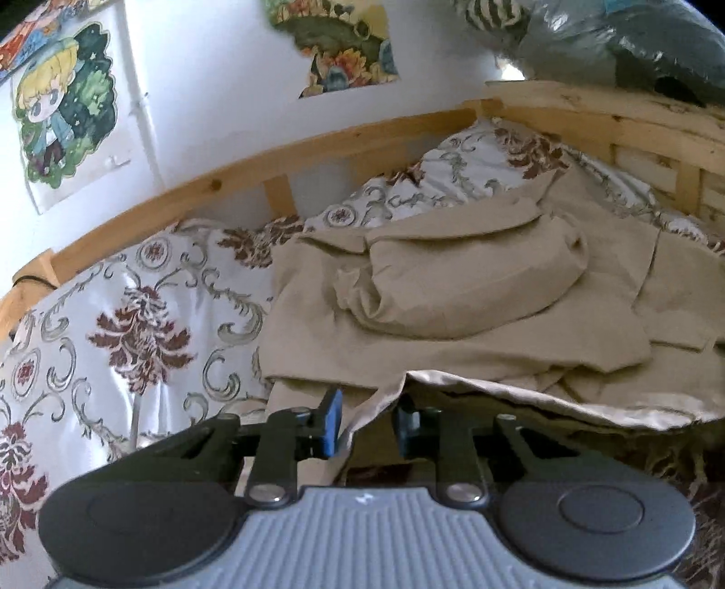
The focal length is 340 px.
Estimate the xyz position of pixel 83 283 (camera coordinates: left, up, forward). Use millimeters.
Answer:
(421, 44, 369)

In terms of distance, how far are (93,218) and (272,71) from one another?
46.3cm

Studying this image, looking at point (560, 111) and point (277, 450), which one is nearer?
point (277, 450)

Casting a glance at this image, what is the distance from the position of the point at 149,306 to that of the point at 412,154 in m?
0.576

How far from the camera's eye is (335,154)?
598 mm

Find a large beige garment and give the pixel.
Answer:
(476,308)

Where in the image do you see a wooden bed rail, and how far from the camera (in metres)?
(316, 153), 0.584 metres

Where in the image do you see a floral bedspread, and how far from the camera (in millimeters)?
(135, 317), 358 millimeters

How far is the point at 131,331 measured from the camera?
347 mm

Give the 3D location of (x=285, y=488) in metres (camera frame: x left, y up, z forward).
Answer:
(0.016, -0.036, 0.060)

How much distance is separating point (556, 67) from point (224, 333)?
0.717m

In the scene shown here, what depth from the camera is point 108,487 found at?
0.048 meters

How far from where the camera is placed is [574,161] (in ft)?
1.667

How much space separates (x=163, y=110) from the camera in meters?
0.468

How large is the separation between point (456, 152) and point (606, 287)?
0.392 metres

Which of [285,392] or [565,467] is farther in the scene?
[285,392]

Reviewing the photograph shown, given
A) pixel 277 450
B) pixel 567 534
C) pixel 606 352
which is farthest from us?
pixel 606 352

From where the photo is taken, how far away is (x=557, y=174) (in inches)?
19.02

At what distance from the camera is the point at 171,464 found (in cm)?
6.2

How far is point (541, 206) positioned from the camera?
0.445m
